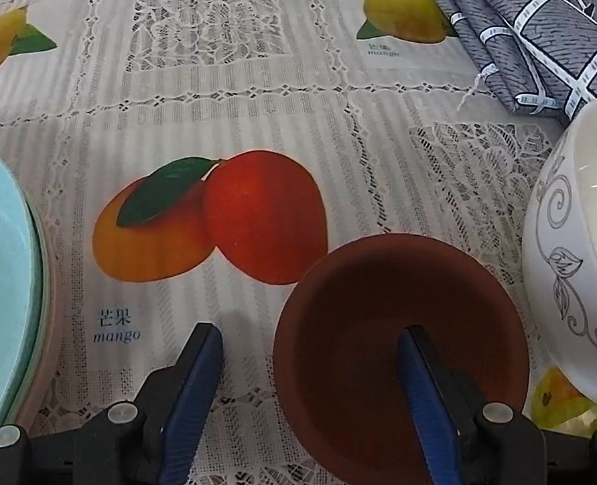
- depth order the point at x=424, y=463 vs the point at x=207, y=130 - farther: the point at x=207, y=130
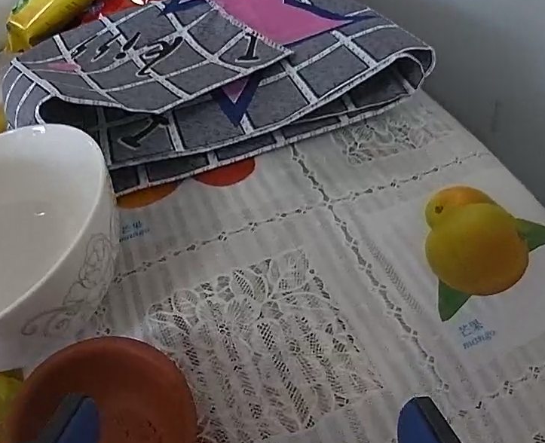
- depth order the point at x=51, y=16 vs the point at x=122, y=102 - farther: the point at x=51, y=16
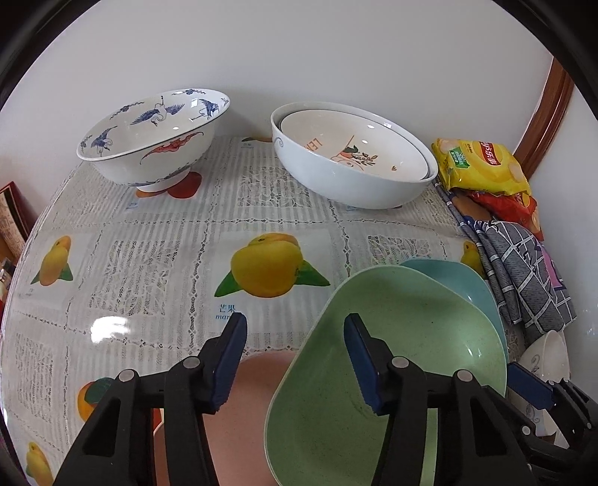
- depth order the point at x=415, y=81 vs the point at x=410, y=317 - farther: the point at x=415, y=81
